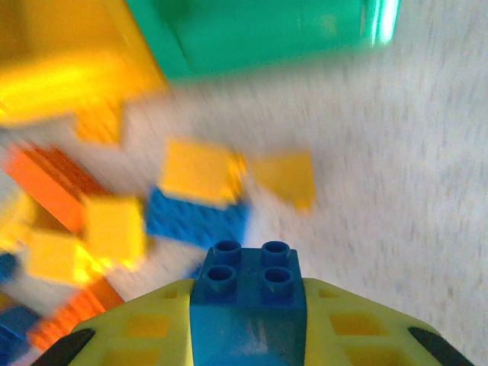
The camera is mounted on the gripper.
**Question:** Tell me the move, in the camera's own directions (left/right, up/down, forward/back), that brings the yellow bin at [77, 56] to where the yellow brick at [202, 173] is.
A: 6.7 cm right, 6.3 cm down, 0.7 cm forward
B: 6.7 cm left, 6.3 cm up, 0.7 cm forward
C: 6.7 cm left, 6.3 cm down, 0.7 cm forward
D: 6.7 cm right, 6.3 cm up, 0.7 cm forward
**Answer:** A

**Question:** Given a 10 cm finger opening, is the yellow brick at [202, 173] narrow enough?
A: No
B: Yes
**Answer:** B

